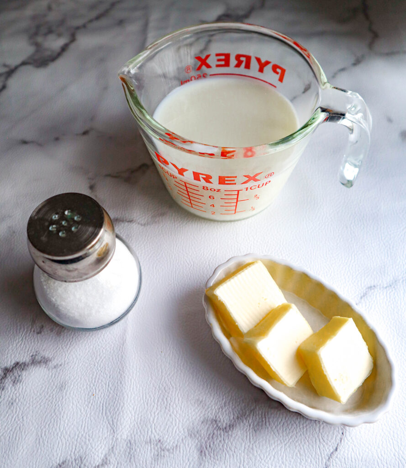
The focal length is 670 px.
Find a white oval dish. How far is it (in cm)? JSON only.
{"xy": [316, 316], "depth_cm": 37.3}
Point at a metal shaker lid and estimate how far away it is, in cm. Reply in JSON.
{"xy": [71, 236], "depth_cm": 31.5}
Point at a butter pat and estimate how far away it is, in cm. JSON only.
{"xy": [336, 358], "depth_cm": 33.3}
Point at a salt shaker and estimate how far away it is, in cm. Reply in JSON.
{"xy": [81, 263], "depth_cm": 31.9}
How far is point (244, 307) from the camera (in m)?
0.350
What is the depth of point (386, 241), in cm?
40.8
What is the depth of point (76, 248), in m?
0.312
